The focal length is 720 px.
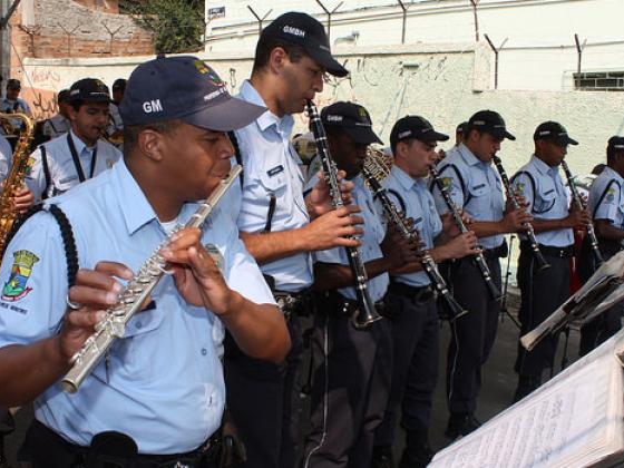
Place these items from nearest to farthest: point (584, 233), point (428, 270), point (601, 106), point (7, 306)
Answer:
point (7, 306) < point (428, 270) < point (584, 233) < point (601, 106)

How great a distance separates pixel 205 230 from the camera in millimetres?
2152

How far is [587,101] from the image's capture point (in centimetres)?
994

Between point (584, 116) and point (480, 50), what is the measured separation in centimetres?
179

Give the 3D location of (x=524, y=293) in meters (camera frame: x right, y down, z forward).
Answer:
(1.86, 0.52, 6.23)

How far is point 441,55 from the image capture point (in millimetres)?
10790

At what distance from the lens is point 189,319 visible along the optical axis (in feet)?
6.57

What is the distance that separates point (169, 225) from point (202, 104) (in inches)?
13.9

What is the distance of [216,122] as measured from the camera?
1.98 meters

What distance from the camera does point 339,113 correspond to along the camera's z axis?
13.3 ft

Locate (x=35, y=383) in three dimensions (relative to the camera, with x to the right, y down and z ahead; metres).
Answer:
(-0.63, 0.34, 1.69)

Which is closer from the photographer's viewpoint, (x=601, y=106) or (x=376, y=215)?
(x=376, y=215)

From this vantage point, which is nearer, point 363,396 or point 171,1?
point 363,396

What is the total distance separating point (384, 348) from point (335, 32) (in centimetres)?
1446

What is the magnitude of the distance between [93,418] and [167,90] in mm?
886

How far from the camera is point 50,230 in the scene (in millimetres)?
1792

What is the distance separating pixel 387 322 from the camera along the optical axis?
163 inches

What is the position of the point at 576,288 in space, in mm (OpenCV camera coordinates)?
(2892, 591, 7726)

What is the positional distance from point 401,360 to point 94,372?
2.83 metres

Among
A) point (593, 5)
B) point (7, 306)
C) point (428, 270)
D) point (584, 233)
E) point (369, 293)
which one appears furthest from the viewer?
point (593, 5)

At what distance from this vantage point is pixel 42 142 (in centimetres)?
539

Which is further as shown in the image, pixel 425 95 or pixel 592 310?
pixel 425 95

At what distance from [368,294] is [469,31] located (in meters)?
12.9
